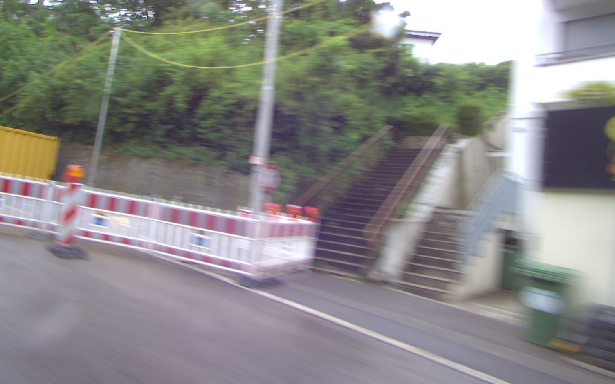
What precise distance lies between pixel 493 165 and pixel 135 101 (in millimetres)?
14142

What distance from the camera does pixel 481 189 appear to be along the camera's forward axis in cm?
1584

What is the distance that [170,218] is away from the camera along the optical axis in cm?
728

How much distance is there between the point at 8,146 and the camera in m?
12.4

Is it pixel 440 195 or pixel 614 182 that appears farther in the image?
pixel 440 195

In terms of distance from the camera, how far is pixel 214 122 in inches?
434

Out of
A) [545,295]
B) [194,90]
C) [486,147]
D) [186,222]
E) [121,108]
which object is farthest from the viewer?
[486,147]

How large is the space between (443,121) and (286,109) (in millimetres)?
10490

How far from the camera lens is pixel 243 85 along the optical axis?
10.3 m

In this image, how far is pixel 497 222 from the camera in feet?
30.6

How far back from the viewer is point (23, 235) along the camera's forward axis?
13.1 m

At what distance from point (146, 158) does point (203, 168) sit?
259cm

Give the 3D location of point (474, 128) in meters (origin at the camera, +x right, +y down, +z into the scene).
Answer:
(6.36, -2.37, 15.80)

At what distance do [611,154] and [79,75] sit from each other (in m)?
15.0

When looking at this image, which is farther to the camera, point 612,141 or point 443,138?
point 443,138

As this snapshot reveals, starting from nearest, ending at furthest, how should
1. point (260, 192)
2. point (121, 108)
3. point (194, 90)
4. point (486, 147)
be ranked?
point (260, 192), point (194, 90), point (121, 108), point (486, 147)

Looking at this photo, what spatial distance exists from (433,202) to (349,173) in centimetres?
300

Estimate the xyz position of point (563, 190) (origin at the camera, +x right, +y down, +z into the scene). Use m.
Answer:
(3.78, -0.03, 6.19)

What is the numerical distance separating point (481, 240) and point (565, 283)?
10.5 ft

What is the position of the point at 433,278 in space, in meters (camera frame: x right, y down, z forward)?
(2.35, 1.56, 7.74)

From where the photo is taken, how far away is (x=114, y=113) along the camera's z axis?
1311 centimetres

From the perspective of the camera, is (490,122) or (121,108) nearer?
(121,108)

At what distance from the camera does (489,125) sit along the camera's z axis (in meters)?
17.2
